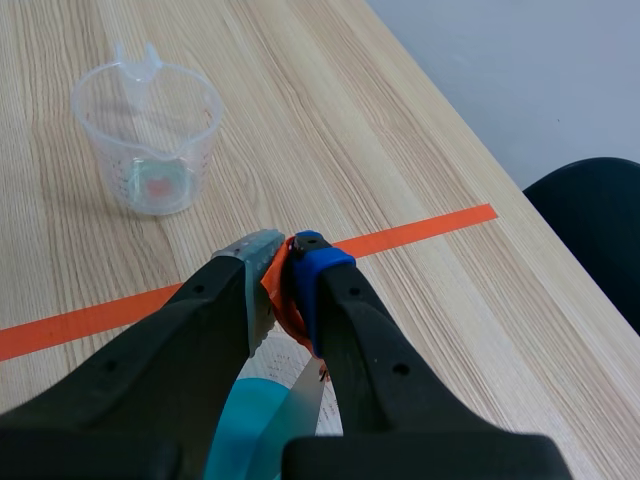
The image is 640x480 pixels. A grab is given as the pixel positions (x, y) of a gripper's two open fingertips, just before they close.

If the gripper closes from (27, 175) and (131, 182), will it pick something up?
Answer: No

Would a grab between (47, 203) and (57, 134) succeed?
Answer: No

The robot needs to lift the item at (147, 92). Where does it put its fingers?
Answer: [[43, 119], [136, 126]]

